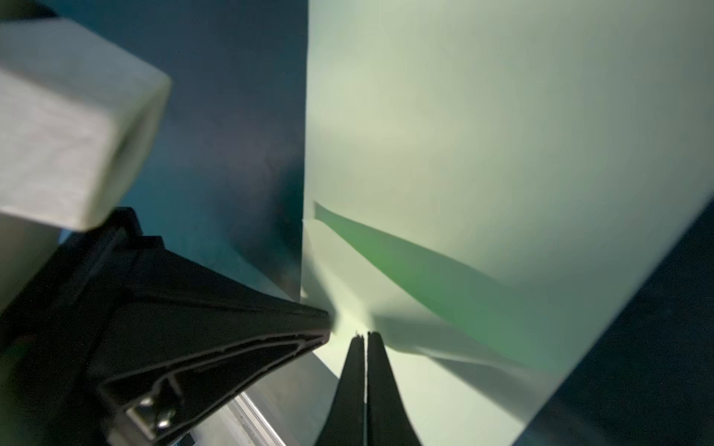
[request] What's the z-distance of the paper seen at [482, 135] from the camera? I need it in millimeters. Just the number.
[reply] 62
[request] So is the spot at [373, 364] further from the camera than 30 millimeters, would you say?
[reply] Yes.
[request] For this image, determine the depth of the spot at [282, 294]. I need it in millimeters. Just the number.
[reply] 148
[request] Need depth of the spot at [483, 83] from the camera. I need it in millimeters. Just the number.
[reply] 58
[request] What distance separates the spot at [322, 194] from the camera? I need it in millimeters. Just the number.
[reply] 103
